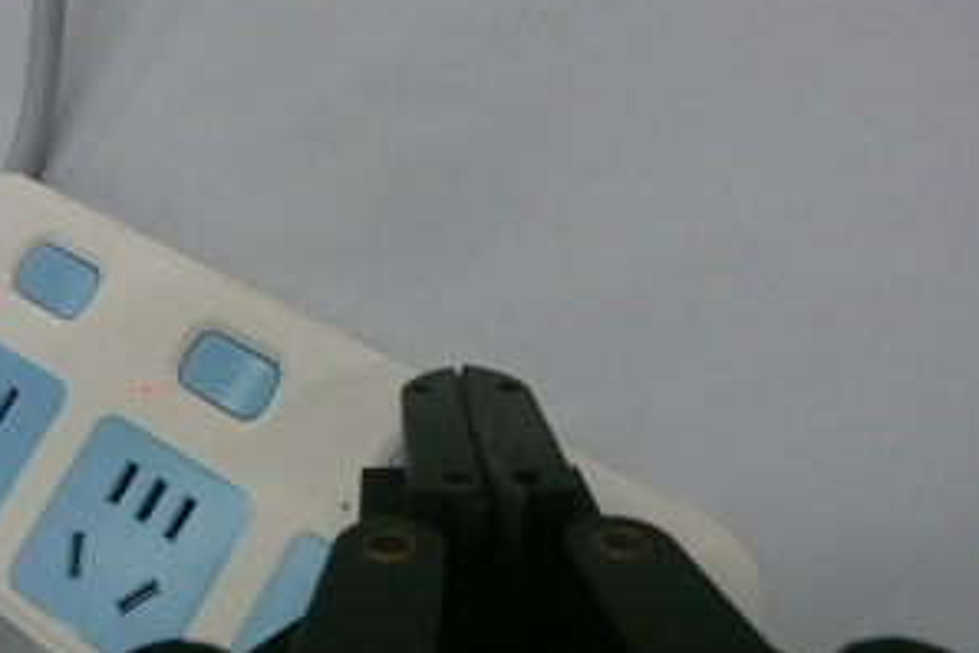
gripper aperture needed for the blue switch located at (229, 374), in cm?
about 1.1cm

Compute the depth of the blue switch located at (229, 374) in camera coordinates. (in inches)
about 4.9in

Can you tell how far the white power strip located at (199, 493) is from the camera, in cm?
about 12.0cm

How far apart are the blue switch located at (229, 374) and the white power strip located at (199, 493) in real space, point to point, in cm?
about 2.1cm

